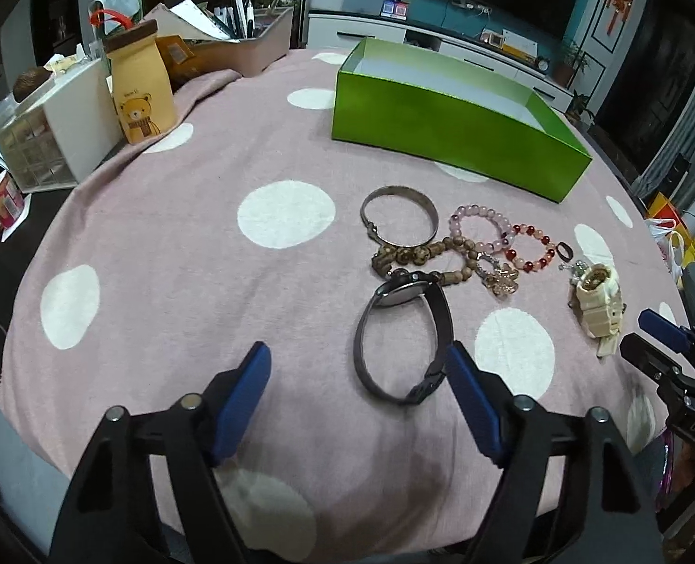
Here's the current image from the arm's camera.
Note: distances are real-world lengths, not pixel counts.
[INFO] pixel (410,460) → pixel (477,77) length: 18.4 inches
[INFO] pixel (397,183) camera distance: 9.2 inches
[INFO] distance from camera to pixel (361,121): 9.2 inches
